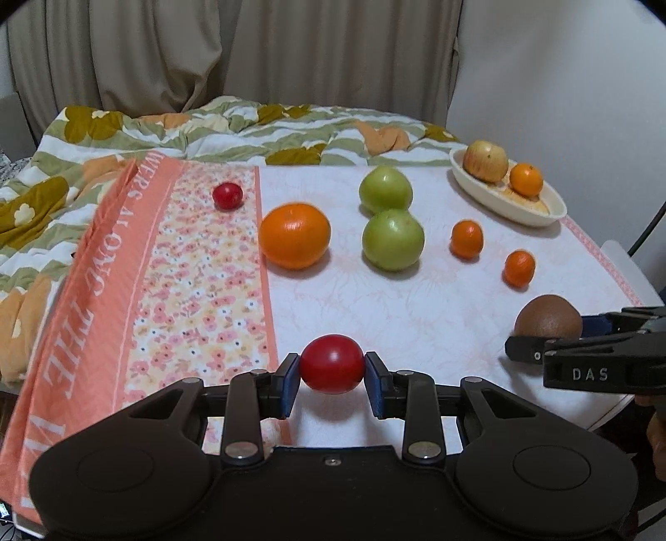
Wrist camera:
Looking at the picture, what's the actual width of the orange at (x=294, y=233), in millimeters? 57 millimeters.
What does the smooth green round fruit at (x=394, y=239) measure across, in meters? 0.052 meters.
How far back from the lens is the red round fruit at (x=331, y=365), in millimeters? 140 millimeters.
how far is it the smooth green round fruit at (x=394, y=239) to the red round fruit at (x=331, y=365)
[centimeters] 13.3 centimeters.
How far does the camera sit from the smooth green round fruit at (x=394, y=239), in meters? 0.239 meters.
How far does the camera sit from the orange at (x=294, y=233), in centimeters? 23.1 centimeters.
